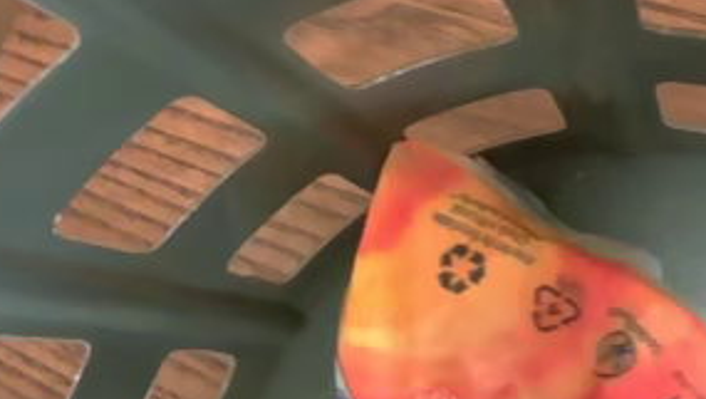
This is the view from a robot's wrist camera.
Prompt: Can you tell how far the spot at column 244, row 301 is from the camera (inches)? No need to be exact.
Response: 4

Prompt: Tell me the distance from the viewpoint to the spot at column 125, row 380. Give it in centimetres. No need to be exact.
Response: 9

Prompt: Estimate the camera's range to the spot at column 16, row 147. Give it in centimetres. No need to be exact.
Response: 7

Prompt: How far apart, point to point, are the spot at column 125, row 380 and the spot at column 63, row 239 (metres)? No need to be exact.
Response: 0.02

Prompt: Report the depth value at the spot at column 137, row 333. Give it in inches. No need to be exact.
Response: 3

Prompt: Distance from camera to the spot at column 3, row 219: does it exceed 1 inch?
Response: yes

